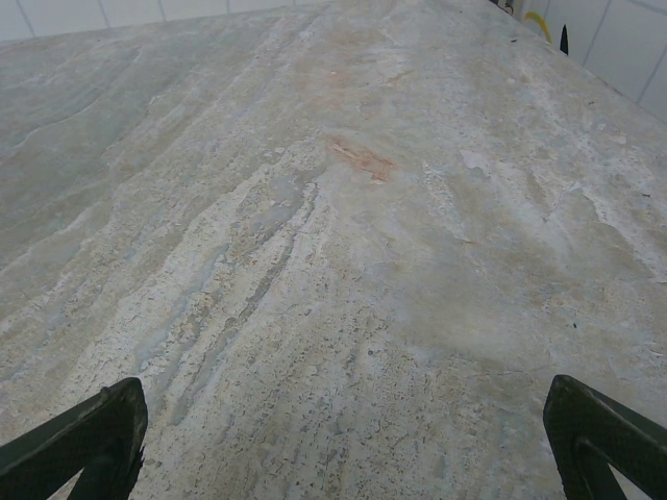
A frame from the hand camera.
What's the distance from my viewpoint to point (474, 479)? Around 12 centimeters.
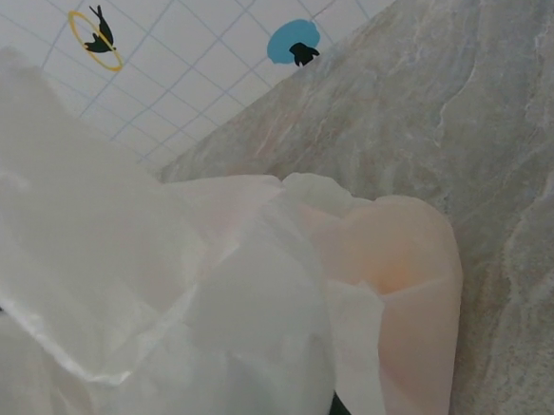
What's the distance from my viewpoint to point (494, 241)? Around 25 centimeters.
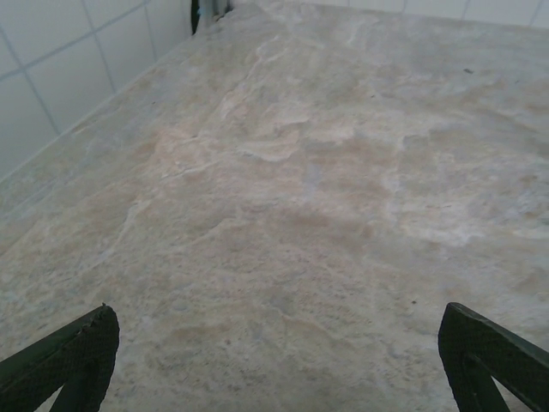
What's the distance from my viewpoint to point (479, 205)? Around 19 centimeters.
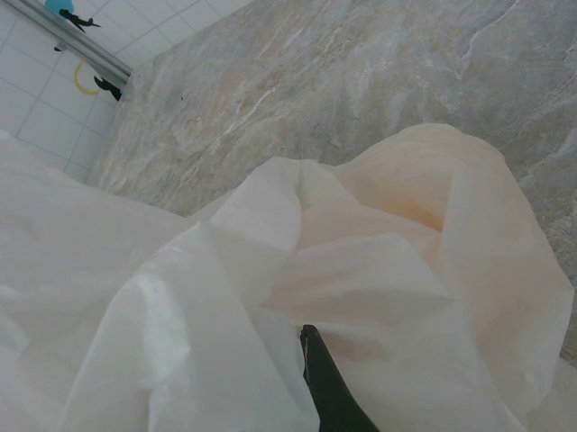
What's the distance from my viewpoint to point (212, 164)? Around 44 centimeters.
